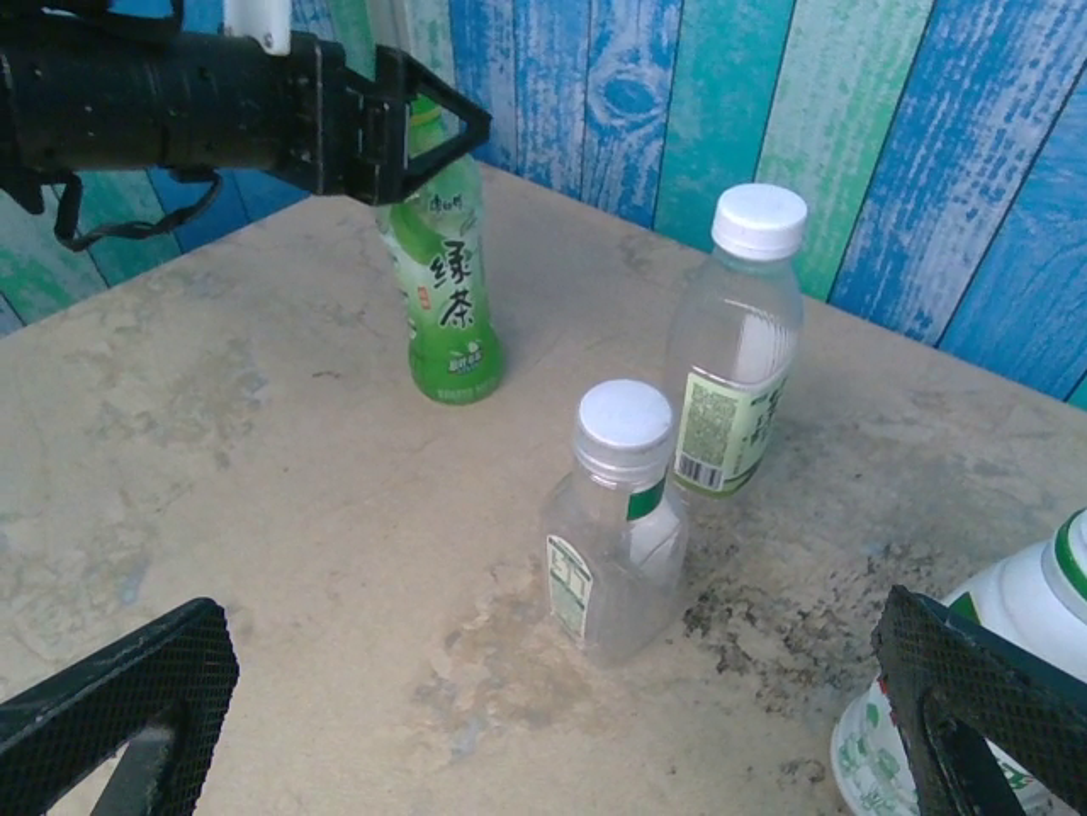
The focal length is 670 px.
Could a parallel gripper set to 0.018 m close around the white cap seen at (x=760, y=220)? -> no
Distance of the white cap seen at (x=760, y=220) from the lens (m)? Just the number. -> 0.286
